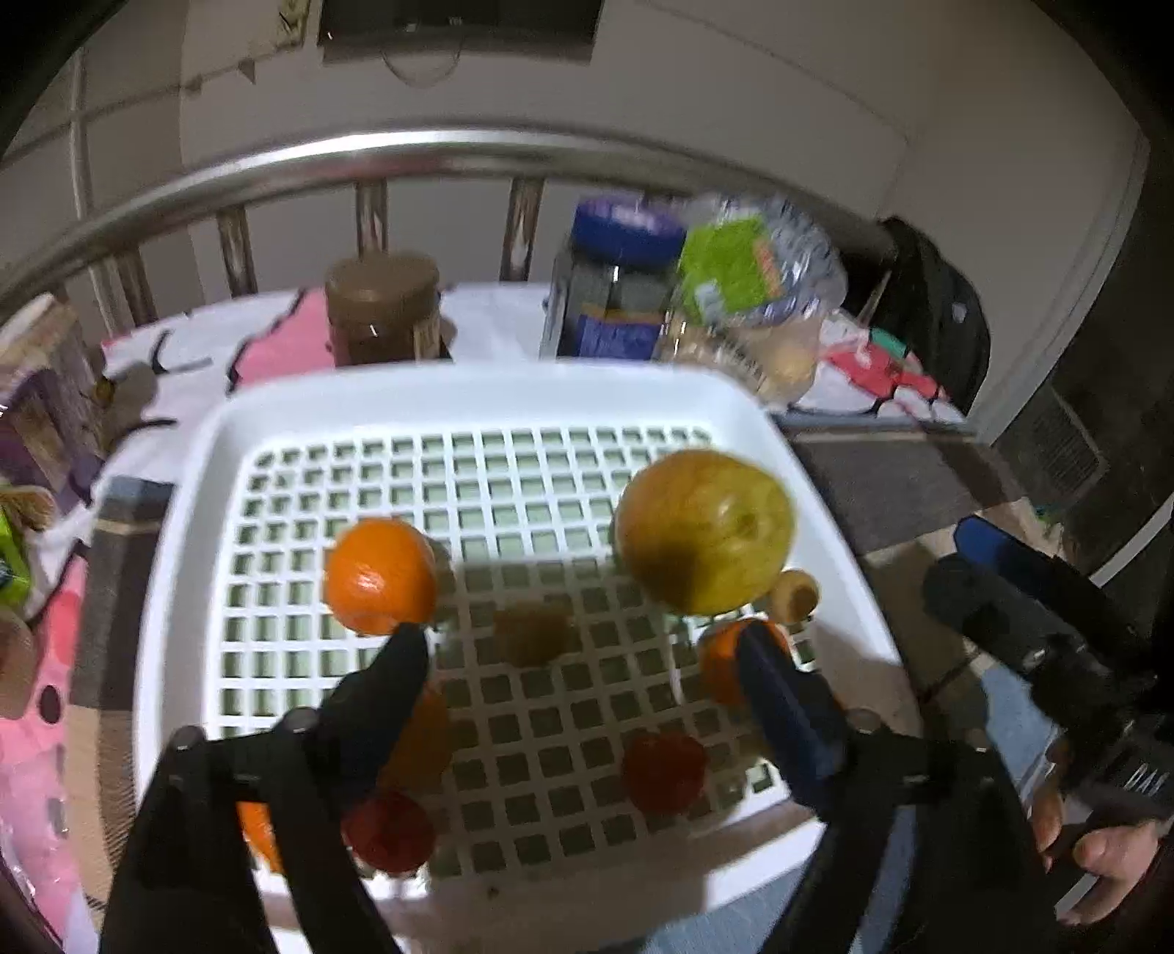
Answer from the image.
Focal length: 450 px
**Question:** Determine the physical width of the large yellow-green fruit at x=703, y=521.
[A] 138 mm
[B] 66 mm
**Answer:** [B]

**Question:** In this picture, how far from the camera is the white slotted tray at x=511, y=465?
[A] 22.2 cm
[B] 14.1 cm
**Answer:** [A]

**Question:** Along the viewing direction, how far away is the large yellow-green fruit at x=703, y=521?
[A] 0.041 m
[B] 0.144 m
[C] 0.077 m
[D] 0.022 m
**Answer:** [B]

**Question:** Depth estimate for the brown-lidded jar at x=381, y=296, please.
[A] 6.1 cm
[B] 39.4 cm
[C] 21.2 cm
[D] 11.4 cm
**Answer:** [C]

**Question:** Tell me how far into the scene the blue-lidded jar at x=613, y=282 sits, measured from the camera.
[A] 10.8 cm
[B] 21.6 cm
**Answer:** [B]

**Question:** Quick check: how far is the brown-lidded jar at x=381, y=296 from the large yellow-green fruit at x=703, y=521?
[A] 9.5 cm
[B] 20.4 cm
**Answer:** [B]

